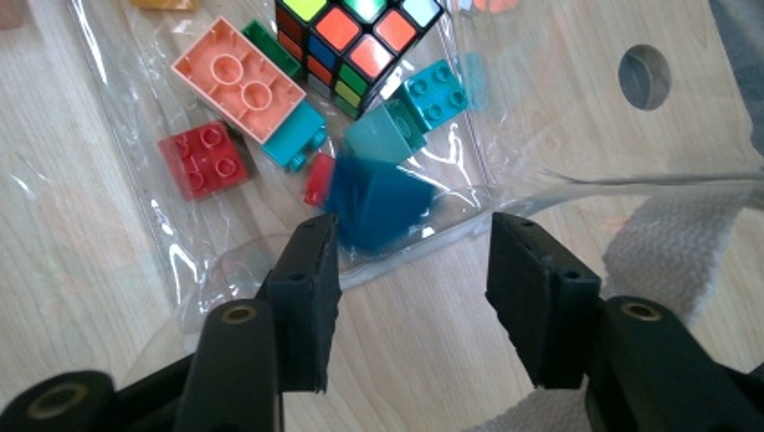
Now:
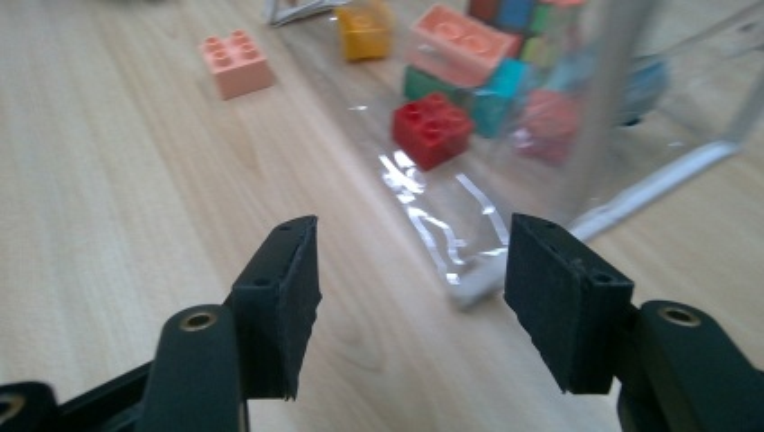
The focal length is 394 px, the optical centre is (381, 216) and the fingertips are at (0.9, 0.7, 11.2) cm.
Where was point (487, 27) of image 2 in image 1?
[277, 73]
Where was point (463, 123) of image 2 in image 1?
[232, 173]
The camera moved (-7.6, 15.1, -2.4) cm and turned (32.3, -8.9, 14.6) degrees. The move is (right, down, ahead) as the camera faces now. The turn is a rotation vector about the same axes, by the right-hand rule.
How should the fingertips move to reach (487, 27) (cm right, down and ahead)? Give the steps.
Match in image 1: (277, 73)
Lens distortion: small
With the camera's turn undone = (277, 73) rotated by (-32.3, 8.9, -14.6) degrees = (340, 323)
Shift in y = 323 - 27 = 296 px
Pixels from centre = 323 - 216 = 107 px
Depth = (focal length * move down - pixels from centre * move ahead) / shift = (394 * 15.1 - 107 * (-2.4)) / 296 = (5949.4 - (-256.8)) / 296 = 6206.2 / 296 = 21.0 cm
Right of the camera = (x - centre x) * depth / focal length = (487 - 381) * 21.0 / 394 = 5.6 cm
Down from the camera = (y - centre y) * depth / focal length = (27 - 216) * 21.0 / 394 = -10.1 cm
From the fingertips = (right, down, depth) - fingertips = (5.6, -10.1, 21.0) - (0.9, 0.7, 11.2) = (4.7, -10.8, 9.8) cm
Would the fingertips close on that exact spot? no
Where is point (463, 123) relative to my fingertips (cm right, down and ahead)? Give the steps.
Match in image 1: (232, 173)
Lens distortion: small
With the camera's turn undone = (232, 173) rotated by (-32.3, 8.9, -14.6) degrees = (309, 440)
Shift in y = 440 - 123 = 317 px
Pixels from centre = 440 - 216 = 224 px
Depth = (focal length * move down - pixels from centre * move ahead) / shift = (394 * 15.1 - 224 * (-2.4)) / 317 = (5949.4 - (-537.6)) / 317 = 6487 / 317 = 20.5 cm
Right of the camera = (x - centre x) * depth / focal length = (463 - 381) * 20.5 / 394 = 4.3 cm
Down from the camera = (y - centre y) * depth / focal length = (123 - 216) * 20.5 / 394 = -4.8 cm
From the fingertips = (right, down, depth) - fingertips = (4.3, -4.8, 20.5) - (0.9, 0.7, 11.2) = (3.4, -5.5, 9.3) cm
Would the fingertips close on that exact spot? no
